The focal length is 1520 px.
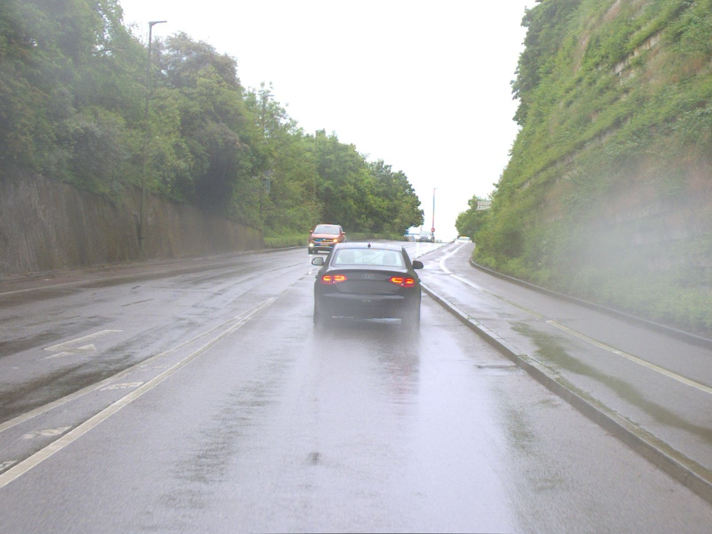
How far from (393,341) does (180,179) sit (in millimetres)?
34243

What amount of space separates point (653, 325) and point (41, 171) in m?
20.3

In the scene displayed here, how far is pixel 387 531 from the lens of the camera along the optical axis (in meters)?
8.06

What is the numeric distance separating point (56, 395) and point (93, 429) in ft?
7.64

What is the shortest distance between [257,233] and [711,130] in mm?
47123

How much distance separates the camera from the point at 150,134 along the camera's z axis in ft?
158

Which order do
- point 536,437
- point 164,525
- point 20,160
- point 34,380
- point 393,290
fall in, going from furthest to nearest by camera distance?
point 20,160 → point 393,290 → point 34,380 → point 536,437 → point 164,525

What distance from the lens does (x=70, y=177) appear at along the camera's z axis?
42396 millimetres

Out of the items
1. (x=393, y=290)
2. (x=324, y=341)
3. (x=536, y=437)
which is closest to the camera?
(x=536, y=437)

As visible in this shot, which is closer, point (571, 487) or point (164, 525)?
point (164, 525)

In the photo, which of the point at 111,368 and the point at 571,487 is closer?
the point at 571,487

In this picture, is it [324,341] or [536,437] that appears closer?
[536,437]

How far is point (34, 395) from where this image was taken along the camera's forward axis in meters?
13.8

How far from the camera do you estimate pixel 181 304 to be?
29555 mm

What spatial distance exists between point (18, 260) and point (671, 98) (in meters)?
15.7

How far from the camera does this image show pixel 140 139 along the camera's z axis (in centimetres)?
4777

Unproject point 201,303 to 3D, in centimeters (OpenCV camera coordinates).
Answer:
(-300, 71, 2969)

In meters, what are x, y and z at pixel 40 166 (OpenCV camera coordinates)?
(-8.24, -2.61, 39.89)

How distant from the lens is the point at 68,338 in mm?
20781

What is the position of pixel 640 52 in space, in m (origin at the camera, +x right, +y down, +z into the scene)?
(7.82, -5.86, 41.84)

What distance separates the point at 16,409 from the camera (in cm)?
1315

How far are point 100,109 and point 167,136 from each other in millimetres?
4123

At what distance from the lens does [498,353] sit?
66.5 ft
